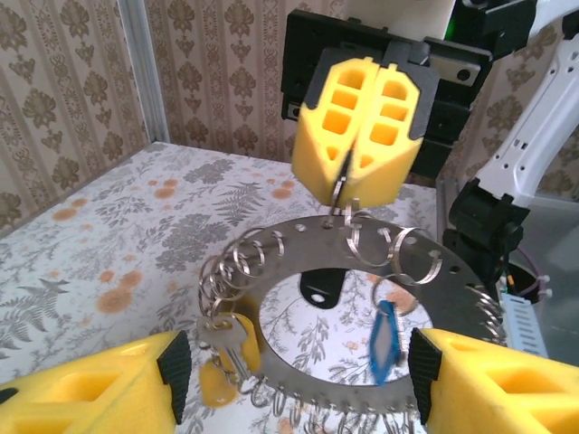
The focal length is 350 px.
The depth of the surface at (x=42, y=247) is 57 cm.
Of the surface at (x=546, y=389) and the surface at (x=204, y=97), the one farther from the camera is the surface at (x=204, y=97).
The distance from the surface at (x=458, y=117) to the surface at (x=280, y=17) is 65 cm.
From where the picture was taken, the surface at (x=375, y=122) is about 14 cm away.
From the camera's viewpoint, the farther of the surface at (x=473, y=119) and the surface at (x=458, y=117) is the surface at (x=473, y=119).
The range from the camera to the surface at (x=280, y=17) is 72 cm.
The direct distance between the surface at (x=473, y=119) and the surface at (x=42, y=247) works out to 83 cm.
